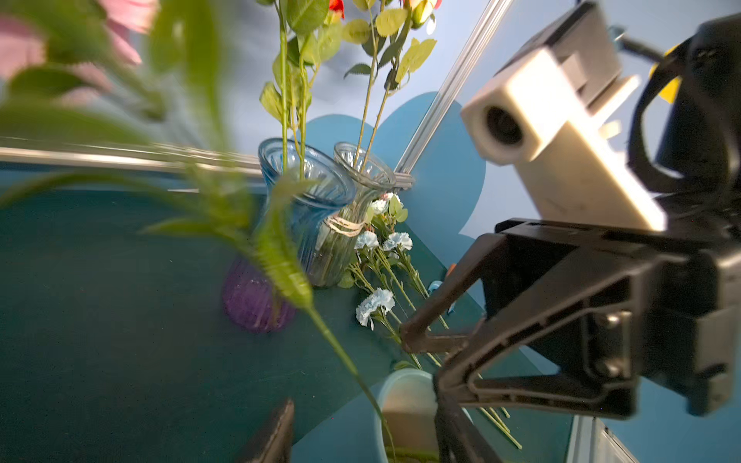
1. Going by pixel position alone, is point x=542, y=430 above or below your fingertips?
Below
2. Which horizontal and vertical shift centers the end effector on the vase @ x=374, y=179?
0.012 meters right, 0.007 meters up
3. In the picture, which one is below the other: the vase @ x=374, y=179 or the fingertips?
The fingertips
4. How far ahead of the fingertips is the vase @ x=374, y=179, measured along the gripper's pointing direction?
Approximately 0.291 meters
